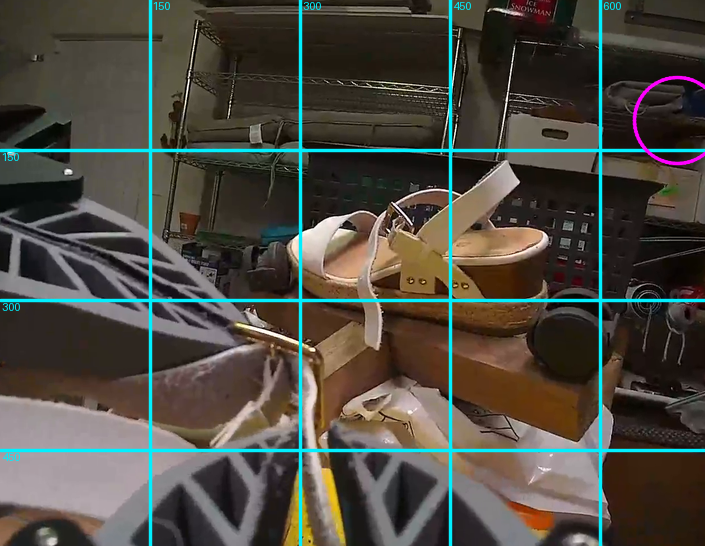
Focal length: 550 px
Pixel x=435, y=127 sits two hundred twenty-eight centimetres from the camera.
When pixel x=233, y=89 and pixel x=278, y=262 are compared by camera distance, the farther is pixel x=233, y=89.
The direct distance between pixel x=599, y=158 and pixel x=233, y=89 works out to one hundred eighty centimetres.
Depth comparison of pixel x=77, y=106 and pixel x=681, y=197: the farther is pixel x=77, y=106.
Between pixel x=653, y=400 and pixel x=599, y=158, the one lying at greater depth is pixel x=599, y=158.
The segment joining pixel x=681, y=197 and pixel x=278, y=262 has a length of two hundred centimetres.
